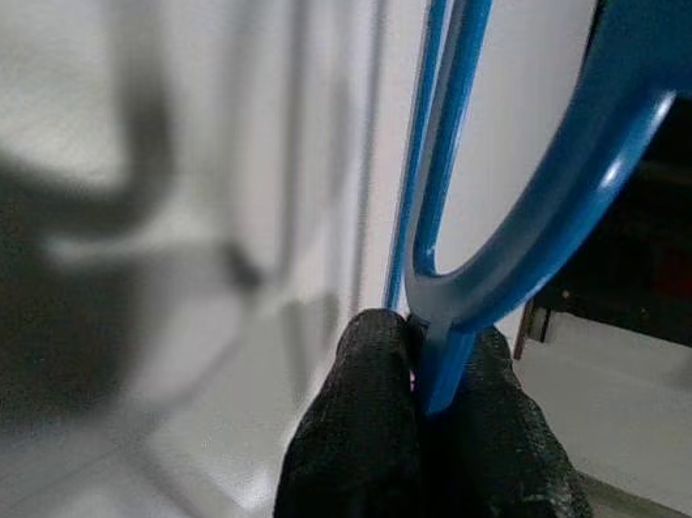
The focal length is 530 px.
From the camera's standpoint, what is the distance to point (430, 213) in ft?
0.245

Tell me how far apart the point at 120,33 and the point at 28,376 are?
4.8 cm

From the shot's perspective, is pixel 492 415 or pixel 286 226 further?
pixel 286 226

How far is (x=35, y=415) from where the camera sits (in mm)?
75

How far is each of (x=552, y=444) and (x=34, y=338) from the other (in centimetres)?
6.9

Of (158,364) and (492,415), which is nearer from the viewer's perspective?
(492,415)

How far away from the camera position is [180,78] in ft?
0.266

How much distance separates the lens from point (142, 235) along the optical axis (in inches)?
3.26

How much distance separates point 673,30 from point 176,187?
0.229ft

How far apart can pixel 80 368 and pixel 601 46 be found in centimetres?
7.8

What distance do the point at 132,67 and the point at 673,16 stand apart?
6.5cm

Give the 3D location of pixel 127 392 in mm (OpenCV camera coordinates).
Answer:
(-36, 22, 88)

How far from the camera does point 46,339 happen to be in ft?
0.242

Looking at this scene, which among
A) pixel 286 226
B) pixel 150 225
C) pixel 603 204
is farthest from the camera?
pixel 286 226

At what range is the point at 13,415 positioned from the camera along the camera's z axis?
0.238 ft

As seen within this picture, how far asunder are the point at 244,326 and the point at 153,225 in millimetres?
35

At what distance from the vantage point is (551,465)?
61mm

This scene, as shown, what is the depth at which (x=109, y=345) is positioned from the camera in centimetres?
8.3

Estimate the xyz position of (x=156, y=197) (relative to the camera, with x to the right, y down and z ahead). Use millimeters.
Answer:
(-30, -10, 83)

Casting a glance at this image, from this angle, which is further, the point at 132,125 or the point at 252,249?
the point at 252,249

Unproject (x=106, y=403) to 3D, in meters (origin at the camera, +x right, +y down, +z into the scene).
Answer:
(-0.038, 0.023, 0.085)

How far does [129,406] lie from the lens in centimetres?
8.9

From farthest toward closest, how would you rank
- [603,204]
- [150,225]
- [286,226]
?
[286,226]
[150,225]
[603,204]
